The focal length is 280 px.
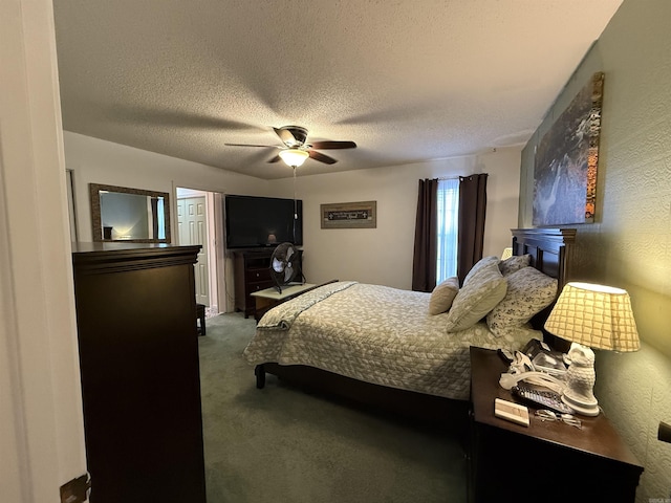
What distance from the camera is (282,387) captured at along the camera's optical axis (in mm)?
2486

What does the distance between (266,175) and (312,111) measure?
110 inches

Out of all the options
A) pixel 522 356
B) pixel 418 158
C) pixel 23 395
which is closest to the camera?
pixel 23 395

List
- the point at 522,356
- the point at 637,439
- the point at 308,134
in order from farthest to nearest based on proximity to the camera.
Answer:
the point at 308,134 → the point at 522,356 → the point at 637,439

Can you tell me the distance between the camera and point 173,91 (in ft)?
6.44

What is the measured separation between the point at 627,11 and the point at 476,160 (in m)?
2.57

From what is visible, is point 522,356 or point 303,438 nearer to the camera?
point 522,356

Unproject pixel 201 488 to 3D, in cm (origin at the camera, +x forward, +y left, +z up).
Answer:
(115, 54, -96)

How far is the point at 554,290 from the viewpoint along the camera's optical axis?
1.56 meters

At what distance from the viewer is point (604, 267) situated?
134 cm

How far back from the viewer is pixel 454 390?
173 cm

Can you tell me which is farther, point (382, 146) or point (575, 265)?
point (382, 146)

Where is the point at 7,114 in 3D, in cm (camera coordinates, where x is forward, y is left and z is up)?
(39, 45, 19)

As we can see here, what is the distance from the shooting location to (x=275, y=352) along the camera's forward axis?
2311 mm

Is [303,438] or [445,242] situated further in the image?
[445,242]

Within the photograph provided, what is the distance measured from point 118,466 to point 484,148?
3.97m

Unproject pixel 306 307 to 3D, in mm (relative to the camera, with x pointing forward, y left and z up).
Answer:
(2424, 246, -479)

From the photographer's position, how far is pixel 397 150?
136 inches

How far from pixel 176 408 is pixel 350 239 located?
152 inches

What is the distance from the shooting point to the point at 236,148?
130 inches

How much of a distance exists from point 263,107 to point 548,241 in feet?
7.14

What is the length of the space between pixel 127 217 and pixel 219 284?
5.56 feet

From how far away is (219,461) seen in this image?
171 cm
